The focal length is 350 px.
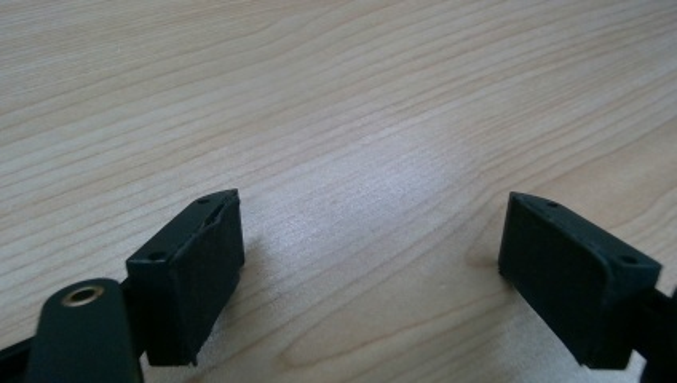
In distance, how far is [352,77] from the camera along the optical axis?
145 mm

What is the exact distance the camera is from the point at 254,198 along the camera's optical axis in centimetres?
11.9

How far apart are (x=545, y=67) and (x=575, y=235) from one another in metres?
0.11

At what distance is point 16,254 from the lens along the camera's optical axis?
0.11 metres

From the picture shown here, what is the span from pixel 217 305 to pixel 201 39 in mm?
126

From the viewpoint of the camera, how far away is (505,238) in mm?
91

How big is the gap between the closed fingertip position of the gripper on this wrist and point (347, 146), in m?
0.03

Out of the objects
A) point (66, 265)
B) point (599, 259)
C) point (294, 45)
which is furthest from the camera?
point (294, 45)

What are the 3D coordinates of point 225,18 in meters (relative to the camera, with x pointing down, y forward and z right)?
(-0.081, 0.161, -0.053)

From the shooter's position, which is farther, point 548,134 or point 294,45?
point 294,45

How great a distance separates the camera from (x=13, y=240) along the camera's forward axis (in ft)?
0.36

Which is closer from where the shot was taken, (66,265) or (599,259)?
(599,259)

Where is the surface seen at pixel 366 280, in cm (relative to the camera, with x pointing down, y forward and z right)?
(2.7, 10.7, 0.8)

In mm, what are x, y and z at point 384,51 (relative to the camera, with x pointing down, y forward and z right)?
(-62, 152, 20)

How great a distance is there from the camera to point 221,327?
100 mm

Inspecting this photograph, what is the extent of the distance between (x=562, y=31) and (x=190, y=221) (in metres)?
0.18

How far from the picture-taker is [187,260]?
0.215 ft

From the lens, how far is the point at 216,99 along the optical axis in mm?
139

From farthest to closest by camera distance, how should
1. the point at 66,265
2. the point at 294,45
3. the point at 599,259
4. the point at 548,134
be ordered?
1. the point at 294,45
2. the point at 548,134
3. the point at 66,265
4. the point at 599,259

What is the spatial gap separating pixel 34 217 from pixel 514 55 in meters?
0.20

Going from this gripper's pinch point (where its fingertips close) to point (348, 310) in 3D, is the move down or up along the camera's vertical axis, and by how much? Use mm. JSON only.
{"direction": "down", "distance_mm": 28}

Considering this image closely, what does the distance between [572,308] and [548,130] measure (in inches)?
3.45

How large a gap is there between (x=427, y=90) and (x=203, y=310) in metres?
0.12

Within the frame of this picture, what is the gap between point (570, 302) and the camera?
0.07 metres

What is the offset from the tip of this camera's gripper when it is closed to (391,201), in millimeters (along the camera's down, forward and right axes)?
(-4, 6, 9)

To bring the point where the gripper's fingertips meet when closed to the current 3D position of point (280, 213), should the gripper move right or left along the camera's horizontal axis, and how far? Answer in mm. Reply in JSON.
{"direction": "left", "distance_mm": 29}

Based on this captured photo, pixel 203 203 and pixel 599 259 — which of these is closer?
pixel 599 259
